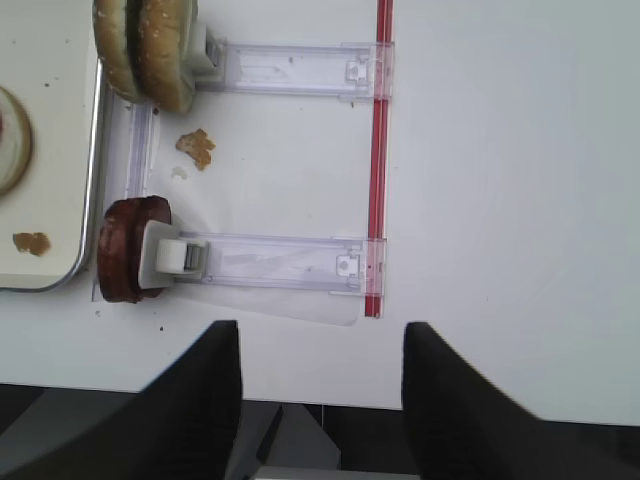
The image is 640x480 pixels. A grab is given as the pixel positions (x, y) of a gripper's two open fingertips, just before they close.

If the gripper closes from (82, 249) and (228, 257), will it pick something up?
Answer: Yes

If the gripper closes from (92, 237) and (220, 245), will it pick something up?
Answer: Yes

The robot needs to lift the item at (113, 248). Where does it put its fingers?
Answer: [[86, 227], [223, 278]]

